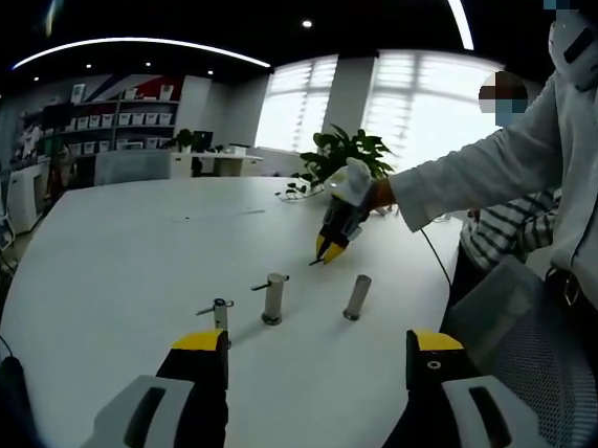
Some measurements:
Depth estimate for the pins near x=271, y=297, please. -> 24.9 centimetres.
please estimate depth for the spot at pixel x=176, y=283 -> 28.8 centimetres.
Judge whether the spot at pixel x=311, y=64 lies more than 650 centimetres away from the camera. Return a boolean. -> False
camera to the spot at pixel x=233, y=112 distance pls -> 476.3 centimetres.
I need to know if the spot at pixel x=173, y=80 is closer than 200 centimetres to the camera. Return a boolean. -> False
